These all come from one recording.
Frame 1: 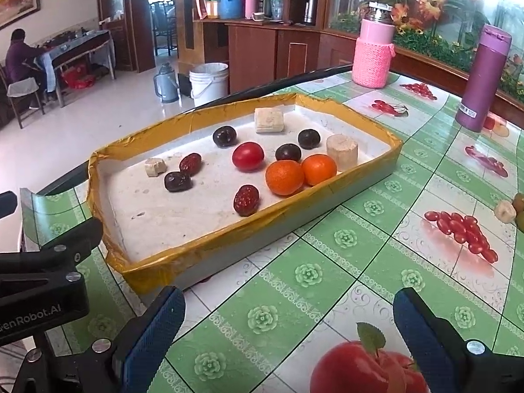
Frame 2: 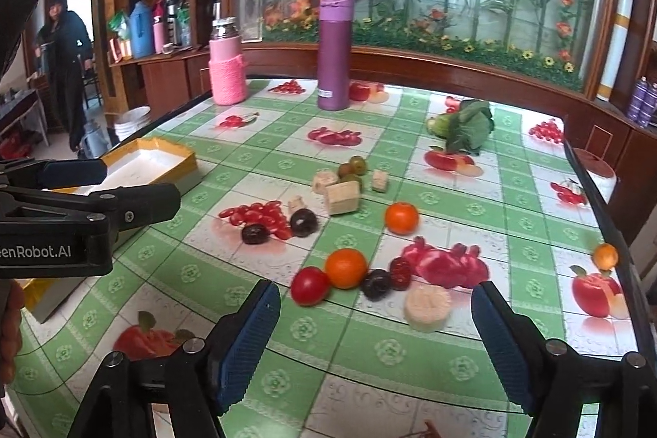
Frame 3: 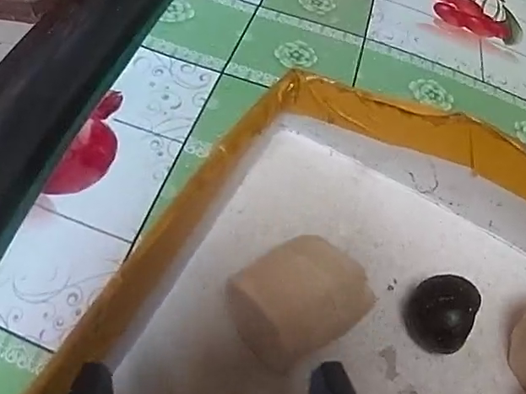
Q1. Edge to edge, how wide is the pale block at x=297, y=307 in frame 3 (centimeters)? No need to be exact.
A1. My estimate is 4 cm.

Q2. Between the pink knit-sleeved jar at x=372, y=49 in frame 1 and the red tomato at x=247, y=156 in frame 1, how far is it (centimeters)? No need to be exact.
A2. About 38 cm.

